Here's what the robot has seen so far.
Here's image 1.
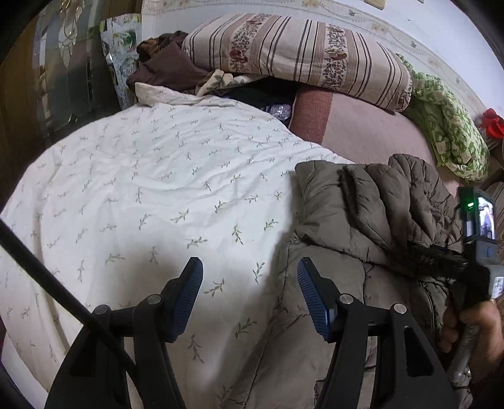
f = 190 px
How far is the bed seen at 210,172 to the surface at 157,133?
Roughly 205mm in a straight line.
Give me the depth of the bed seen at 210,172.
Somewhere near 316mm.
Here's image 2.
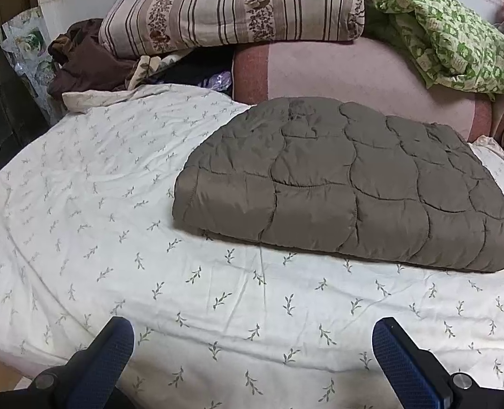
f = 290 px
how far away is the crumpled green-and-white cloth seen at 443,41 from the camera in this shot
Approximately 506mm.
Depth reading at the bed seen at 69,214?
Estimated at 420mm.
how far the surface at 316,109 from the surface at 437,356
About 413mm.
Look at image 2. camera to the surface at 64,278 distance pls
The camera is 321mm from the surface at 64,278.
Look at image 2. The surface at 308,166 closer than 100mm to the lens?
No.
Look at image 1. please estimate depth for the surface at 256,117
About 506mm.
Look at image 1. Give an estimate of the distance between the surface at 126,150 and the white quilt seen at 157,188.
Approximately 160mm.
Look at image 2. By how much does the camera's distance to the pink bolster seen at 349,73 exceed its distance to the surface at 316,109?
Something like 213mm.
